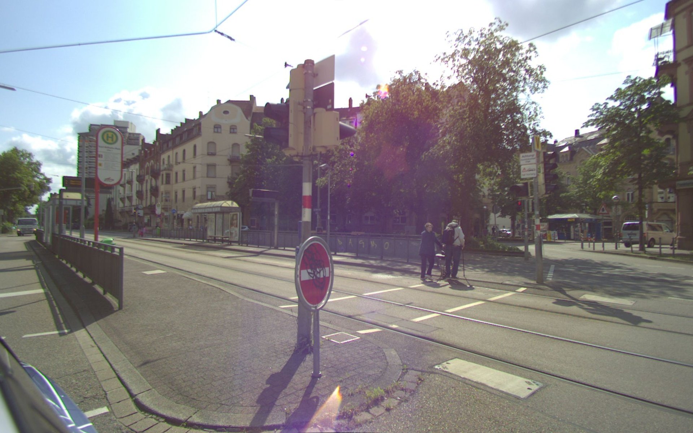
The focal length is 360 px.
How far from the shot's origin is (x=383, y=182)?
2569 centimetres

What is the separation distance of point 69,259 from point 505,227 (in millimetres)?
78023

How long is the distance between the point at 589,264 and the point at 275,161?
118ft

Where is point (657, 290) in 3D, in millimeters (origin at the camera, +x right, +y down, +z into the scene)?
(7315, 1694, 8336)

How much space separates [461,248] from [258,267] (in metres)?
7.01

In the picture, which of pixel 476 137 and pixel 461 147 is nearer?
pixel 461 147

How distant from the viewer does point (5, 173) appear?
56524mm

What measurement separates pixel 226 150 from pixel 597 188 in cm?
4885

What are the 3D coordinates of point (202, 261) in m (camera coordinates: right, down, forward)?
(-5.71, 1.86, 14.83)

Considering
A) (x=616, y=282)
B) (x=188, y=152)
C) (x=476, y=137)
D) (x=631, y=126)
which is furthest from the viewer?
(x=188, y=152)

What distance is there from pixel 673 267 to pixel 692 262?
302cm

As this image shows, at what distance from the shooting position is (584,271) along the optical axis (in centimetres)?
1244

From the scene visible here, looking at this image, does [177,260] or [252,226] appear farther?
[252,226]

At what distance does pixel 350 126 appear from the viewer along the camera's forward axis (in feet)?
13.1

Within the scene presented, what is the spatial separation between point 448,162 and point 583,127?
46.1 ft

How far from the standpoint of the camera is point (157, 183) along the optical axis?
73930mm

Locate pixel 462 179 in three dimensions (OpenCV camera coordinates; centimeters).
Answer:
(747, -217, 2225)

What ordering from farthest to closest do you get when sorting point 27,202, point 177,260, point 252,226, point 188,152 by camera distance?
point 27,202 → point 188,152 → point 252,226 → point 177,260

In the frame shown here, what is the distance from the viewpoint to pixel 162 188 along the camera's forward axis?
66794 mm

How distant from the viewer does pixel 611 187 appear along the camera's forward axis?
78.3 feet

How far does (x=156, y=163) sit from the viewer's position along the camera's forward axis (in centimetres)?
7420

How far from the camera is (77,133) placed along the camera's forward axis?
412 inches

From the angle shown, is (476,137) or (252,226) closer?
(476,137)
